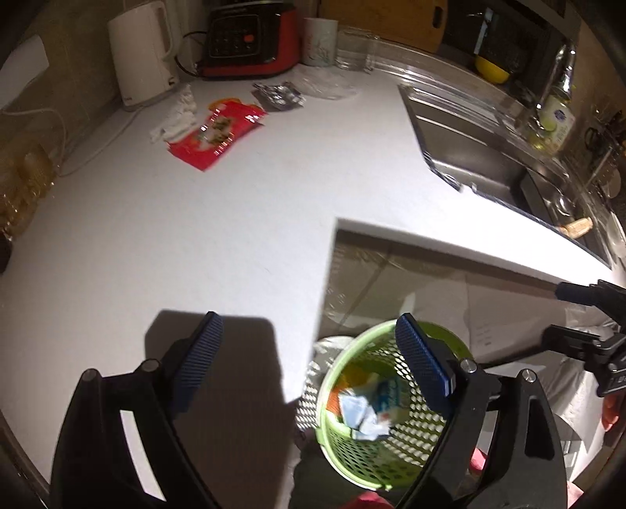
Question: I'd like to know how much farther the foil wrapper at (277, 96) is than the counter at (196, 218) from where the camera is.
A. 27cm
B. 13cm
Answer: B

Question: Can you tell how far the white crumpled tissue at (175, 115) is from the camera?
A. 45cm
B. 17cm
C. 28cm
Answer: C

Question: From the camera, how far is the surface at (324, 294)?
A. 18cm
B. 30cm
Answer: A

